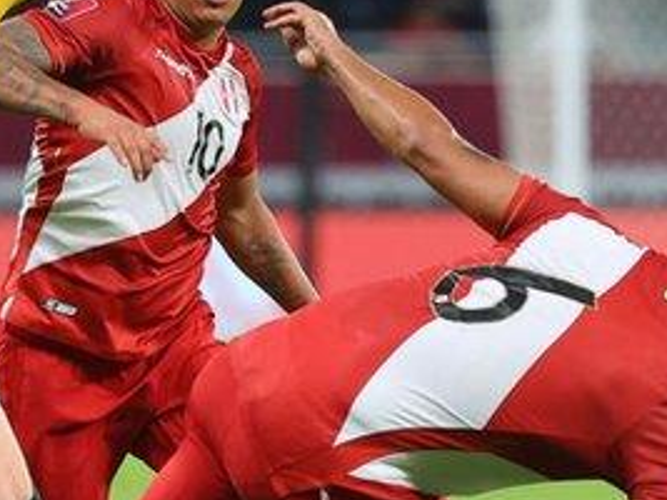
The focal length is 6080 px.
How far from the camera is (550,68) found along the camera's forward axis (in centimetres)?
4018

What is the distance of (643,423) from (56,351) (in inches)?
164

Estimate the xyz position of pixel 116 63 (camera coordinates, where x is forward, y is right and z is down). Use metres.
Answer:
(17.46, -0.62, -0.53)

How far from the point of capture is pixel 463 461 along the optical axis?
14003mm

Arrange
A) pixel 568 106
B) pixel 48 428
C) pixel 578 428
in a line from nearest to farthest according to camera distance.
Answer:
pixel 578 428
pixel 48 428
pixel 568 106

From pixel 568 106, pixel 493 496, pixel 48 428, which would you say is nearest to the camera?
pixel 48 428

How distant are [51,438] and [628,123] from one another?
2363 cm

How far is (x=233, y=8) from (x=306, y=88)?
68.3 ft

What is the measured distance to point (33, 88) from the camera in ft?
53.9

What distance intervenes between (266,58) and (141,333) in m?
22.6

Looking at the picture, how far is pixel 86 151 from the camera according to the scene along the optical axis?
17.3 m

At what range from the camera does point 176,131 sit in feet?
57.3

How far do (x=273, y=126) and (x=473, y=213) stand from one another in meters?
26.3

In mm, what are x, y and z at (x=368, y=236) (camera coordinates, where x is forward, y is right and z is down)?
(39192, 225, -89)

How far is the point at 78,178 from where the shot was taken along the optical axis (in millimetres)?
17322

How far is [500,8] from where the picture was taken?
44207 mm

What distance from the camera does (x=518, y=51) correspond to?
41269 mm

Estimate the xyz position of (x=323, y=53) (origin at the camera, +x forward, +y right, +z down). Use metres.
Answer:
(14.68, -0.02, -0.47)

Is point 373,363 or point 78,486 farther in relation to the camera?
point 78,486

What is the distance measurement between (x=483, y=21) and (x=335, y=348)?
30.7 meters

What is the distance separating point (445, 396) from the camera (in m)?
13.7

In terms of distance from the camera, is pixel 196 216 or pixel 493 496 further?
pixel 493 496

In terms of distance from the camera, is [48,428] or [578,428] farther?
[48,428]
